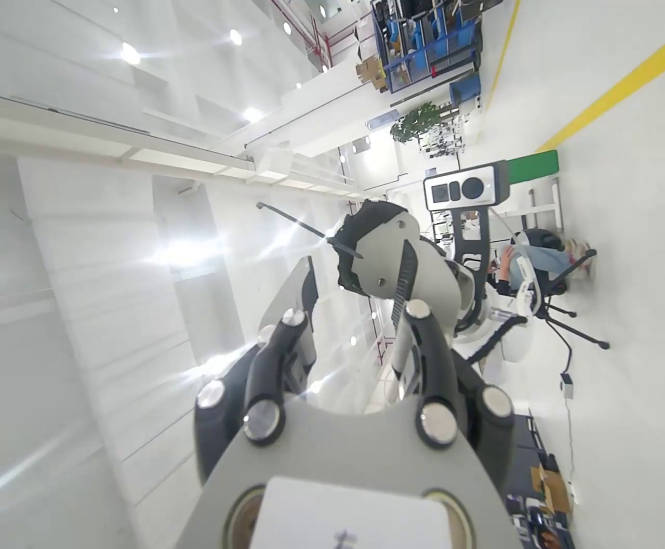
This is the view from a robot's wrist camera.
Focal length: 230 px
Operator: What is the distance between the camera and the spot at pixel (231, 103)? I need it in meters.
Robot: Looks like 4.426 meters.
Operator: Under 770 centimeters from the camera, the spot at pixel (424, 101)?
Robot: yes
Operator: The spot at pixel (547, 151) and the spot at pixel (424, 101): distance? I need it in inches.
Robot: Straight line: 133.2 inches.
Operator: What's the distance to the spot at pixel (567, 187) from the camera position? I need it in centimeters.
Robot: Roughly 190.7 centimeters from the viewpoint.
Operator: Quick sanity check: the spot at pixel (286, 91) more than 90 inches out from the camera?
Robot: yes
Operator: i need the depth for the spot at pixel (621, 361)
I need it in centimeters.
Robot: I'd estimate 154.8 centimeters.
